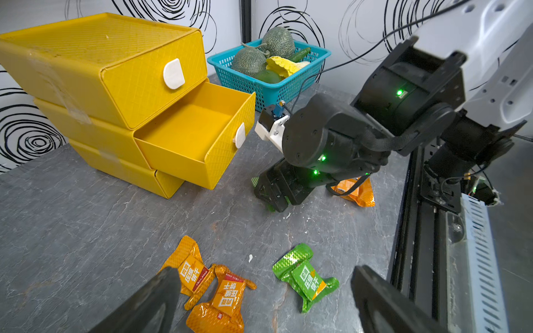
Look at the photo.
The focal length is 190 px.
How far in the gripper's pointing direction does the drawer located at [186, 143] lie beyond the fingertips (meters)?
0.259m along the approach axis.
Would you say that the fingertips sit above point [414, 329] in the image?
Yes.
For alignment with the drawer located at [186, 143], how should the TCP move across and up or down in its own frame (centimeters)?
It's 14.3cm left and 2.8cm down.
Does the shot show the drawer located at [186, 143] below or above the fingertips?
The drawer located at [186, 143] appears above the fingertips in the shot.
